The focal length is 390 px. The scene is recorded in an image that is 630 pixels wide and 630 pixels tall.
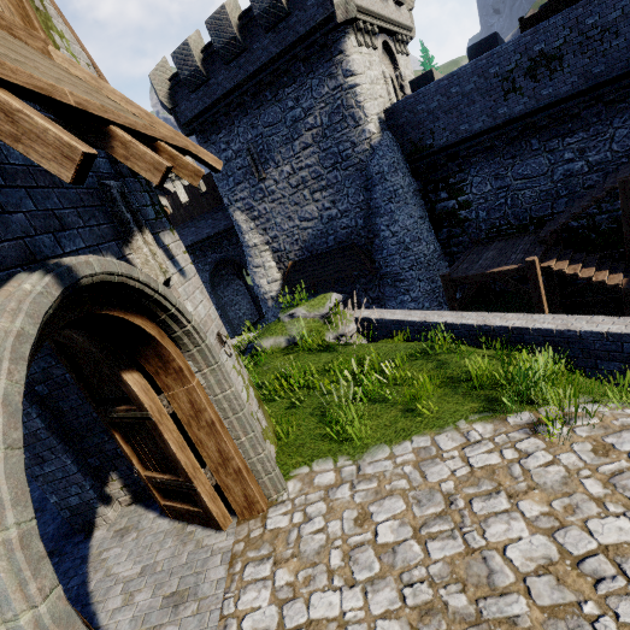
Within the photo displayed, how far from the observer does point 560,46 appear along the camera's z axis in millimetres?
14737

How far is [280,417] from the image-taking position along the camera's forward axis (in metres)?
7.48

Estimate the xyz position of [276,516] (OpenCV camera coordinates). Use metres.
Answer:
(-0.54, 2.77, 5.09)

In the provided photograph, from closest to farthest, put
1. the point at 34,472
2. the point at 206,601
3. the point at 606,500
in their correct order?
the point at 606,500, the point at 206,601, the point at 34,472

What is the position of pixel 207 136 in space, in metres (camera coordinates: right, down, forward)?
(-6.01, -9.81, 21.66)

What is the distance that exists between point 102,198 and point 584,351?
7.61 meters

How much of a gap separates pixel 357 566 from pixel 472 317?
19.8 feet

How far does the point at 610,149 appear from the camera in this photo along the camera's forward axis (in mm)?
15626

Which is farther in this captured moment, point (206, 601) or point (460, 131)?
point (460, 131)

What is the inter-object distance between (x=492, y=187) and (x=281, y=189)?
1023 cm

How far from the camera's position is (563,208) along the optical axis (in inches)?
679

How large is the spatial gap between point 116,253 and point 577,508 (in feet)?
17.3

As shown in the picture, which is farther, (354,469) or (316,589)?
(354,469)

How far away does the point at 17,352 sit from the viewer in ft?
6.38

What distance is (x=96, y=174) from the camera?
418 centimetres

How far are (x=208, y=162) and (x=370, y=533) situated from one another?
5194mm

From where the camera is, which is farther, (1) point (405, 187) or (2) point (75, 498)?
(1) point (405, 187)

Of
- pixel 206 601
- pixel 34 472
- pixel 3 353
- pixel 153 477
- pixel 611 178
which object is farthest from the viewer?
pixel 611 178

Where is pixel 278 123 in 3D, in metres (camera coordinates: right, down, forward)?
(-1.87, -9.43, 19.69)

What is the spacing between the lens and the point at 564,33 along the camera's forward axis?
47.7ft

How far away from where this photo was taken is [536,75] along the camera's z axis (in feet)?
50.6

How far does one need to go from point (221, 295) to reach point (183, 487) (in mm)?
28102

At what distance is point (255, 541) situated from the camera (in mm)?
4805
